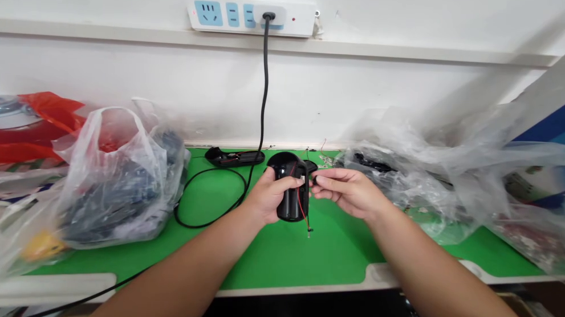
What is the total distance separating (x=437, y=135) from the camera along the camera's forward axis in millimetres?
476

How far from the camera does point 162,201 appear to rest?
339 mm

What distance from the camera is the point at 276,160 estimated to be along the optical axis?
1.069 ft

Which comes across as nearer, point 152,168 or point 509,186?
point 152,168

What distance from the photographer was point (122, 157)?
30.8 cm

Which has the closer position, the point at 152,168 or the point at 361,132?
the point at 152,168

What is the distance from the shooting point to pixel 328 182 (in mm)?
290

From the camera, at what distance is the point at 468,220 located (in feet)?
1.102

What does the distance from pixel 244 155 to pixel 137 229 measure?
0.256m

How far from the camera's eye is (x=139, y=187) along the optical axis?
305 millimetres

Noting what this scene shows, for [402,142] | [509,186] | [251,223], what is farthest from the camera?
[509,186]

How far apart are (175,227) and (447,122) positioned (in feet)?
2.297

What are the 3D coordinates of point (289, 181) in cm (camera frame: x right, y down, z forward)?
(1.1, 4.5, 27.8)

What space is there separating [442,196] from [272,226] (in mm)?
315

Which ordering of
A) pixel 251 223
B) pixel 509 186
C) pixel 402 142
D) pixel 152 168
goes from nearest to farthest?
pixel 251 223 → pixel 152 168 → pixel 402 142 → pixel 509 186

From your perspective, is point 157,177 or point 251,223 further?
point 157,177

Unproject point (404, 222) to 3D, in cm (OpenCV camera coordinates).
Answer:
(17.5, 12.1, 26.6)

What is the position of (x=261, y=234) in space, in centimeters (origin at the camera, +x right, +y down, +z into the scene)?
(-3.6, 18.1, 35.7)

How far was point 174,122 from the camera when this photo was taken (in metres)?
0.469

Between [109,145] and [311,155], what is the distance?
0.437m

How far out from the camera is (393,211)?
0.881 ft

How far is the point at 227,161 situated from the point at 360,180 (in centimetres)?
31.3

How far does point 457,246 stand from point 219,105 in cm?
59.6
